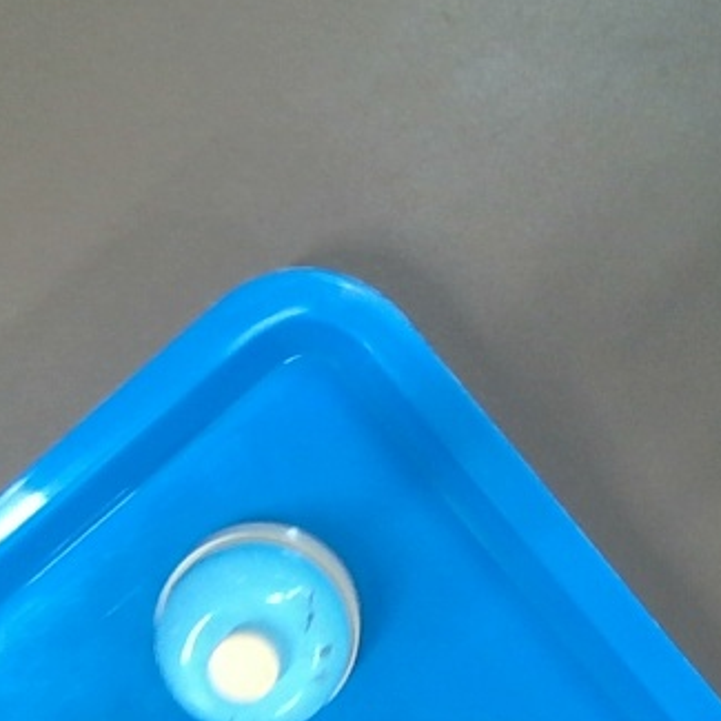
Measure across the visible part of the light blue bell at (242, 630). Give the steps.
Real size: about 6.0 cm
Endpoints: (156, 630), (358, 630)
Size in pixels = 358 - 156 = 202 px
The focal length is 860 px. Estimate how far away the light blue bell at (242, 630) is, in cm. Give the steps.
Distance from the camera = focal length * real size / size in pixels = 860 * 6.0 / 202 = 25.5 cm
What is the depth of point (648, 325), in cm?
26.6
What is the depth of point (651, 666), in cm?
24.7
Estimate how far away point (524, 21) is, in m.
0.256
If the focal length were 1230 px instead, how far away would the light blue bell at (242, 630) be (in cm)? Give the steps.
Distance from the camera = focal length * real size / size in pixels = 1230 * 6.0 / 202 = 36.5 cm
